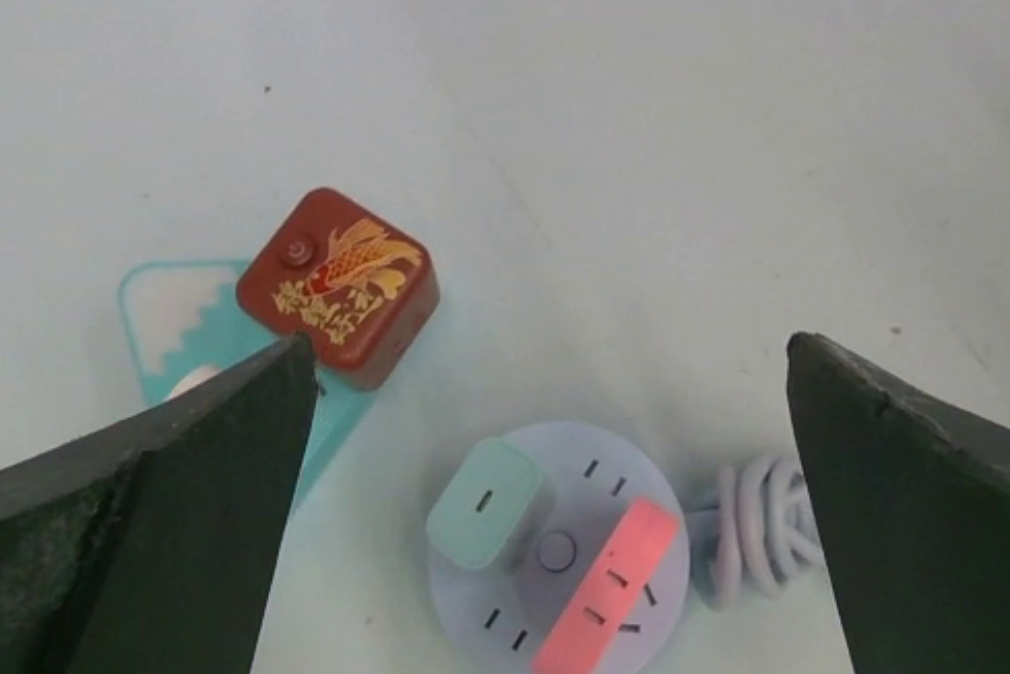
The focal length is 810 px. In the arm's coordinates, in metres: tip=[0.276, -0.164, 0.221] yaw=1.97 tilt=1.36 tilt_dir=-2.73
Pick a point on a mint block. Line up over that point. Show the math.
Mint block: at (488, 505)
Spot straight below the gripper: (599, 520)
Gap right in the picture ~ -0.035 m
Gap up in the picture ~ -0.001 m
Picture right, in the arm's axes = (cos(yaw), sin(yaw)) = (cos(1.97), sin(1.97)) = (-0.389, 0.921)
Picture up, in the arm's axes = (-sin(yaw), cos(yaw)) = (-0.921, -0.389)
Move = gap right * picture right + gap up * picture up = -0.035 * (-0.389, 0.921) + (-0.001) * (-0.921, -0.389) = (0.015, -0.032) m
New position = tip + move = (0.276, -0.164) + (0.015, -0.032) = (0.291, -0.196) m
Length of the move = sqrt(0.015**2 + (-0.032)**2) = 0.035 m
Lined up already (within 0.02 m)? 0.035 >= 0.02, so no
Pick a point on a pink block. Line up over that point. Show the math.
Pink block: at (608, 598)
Spot straight below the gripper: (599, 520)
Gap right in the picture ~ 0.005 m
Gap up in the picture ~ -0.032 m
Picture right, in the arm's axes = (cos(yaw), sin(yaw)) = (cos(1.97), sin(1.97)) = (-0.389, 0.921)
Picture up, in the arm's axes = (-sin(yaw), cos(yaw)) = (-0.921, -0.389)
Move = gap right * picture right + gap up * picture up = 0.005 * (-0.389, 0.921) + (-0.032) * (-0.921, -0.389) = (0.028, 0.017) m
New position = tip + move = (0.276, -0.164) + (0.028, 0.017) = (0.304, -0.147) m
Length of the move = sqrt(0.028**2 + 0.017**2) = 0.033 m
Lined up already (within 0.02 m)? 0.033 >= 0.02, so no
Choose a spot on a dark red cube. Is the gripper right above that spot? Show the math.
Dark red cube: at (337, 284)
Spot straight below the gripper: (599, 520)
Gap right in the picture ~ -0.089 m
Gap up in the picture ~ 0.074 m
Picture right, in the arm's axes = (cos(yaw), sin(yaw)) = (cos(1.97), sin(1.97)) = (-0.389, 0.921)
Picture up, in the arm's axes = (-sin(yaw), cos(yaw)) = (-0.921, -0.389)
Move = gap right * picture right + gap up * picture up = -0.089 * (-0.389, 0.921) + 0.074 * (-0.921, -0.389) = (-0.034, -0.111) m
New position = tip + move = (0.276, -0.164) + (-0.034, -0.111) = (0.242, -0.275) m
Length of the move = sqrt((-0.034)**2 + (-0.111)**2) = 0.116 m
Lined up (within 0.02 m)? 0.116 >= 0.02, so no
